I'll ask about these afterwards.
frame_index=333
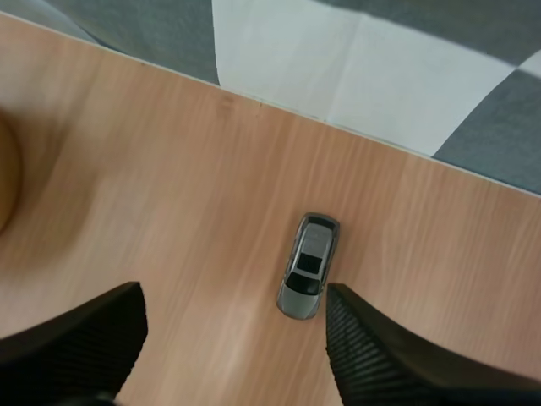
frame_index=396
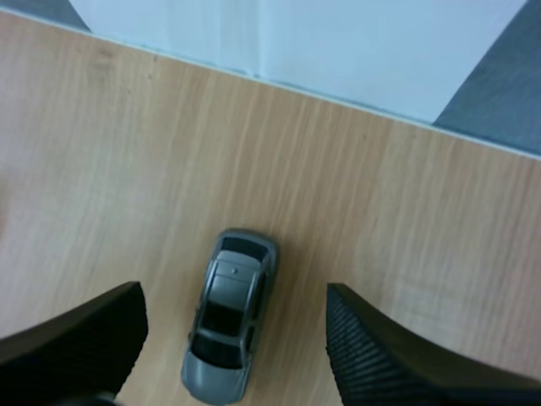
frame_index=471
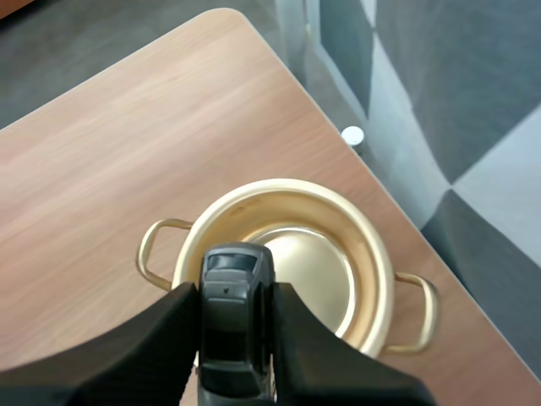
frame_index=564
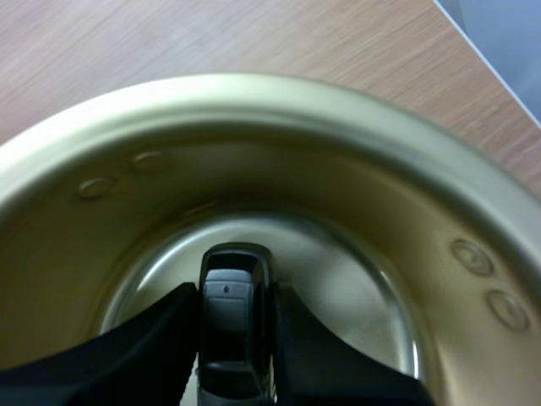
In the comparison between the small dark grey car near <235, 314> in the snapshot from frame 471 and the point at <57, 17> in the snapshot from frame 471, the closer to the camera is the small dark grey car near <235, 314> in the snapshot from frame 471.
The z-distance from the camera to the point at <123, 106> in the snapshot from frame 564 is 8.7 centimetres.
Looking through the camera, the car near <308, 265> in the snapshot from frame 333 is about 19.8 centimetres away.
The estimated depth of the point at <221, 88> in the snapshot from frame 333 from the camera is 23.4 centimetres.
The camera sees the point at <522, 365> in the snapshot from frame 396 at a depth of 12.8 centimetres.
